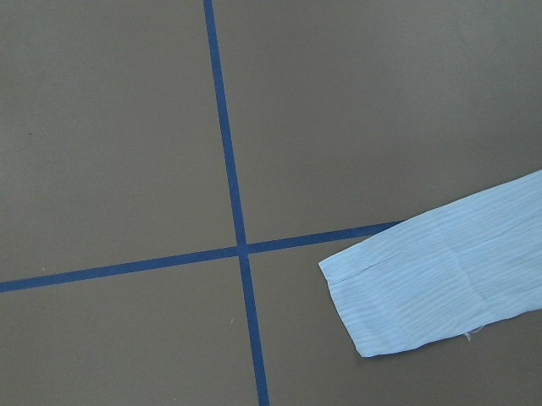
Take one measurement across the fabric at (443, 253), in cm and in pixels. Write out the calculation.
True size ≈ 12.2 cm
Opposite edges: (428, 211), (471, 330)
Size in the image = √((471 − 428)² + (330 − 211)²) = 127 px
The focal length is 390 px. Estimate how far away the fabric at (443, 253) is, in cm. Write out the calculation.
Depth = focal length × true size / size in the image = 390 × 12.2 / 127 = 37.5 cm
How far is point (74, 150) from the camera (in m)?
0.417
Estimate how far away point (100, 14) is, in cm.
44.6
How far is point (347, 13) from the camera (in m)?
0.447
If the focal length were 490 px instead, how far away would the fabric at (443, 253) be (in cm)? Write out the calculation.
Depth = focal length × true size / size in the image = 490 × 12.2 / 127 = 47.1 cm
